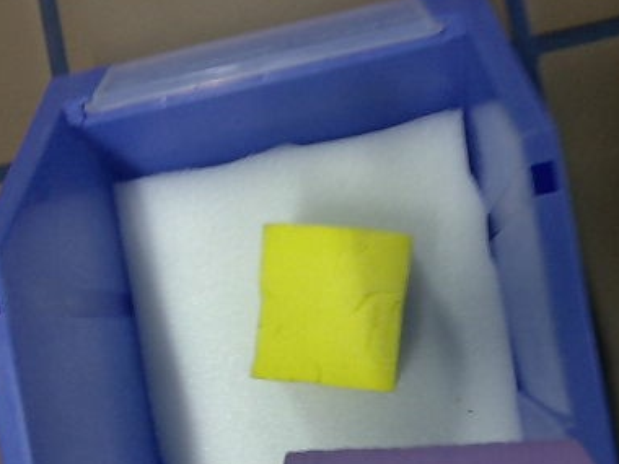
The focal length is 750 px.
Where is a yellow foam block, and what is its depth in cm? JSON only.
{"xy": [333, 279], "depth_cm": 29.8}
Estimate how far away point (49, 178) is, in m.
0.304
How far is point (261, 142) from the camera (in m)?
0.357
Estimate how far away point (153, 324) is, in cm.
36.4
